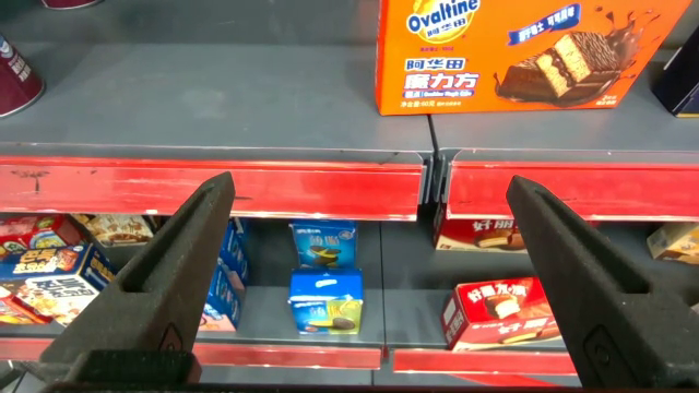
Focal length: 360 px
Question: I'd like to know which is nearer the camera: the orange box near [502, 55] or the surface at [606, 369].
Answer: The surface at [606, 369]

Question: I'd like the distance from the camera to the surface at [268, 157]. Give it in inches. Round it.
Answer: 10 in

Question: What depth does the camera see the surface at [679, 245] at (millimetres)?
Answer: 595 mm

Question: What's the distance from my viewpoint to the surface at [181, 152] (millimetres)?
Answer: 242 mm

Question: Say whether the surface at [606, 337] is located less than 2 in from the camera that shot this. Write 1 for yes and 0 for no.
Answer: 0

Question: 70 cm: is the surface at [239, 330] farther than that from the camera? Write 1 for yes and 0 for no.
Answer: 0

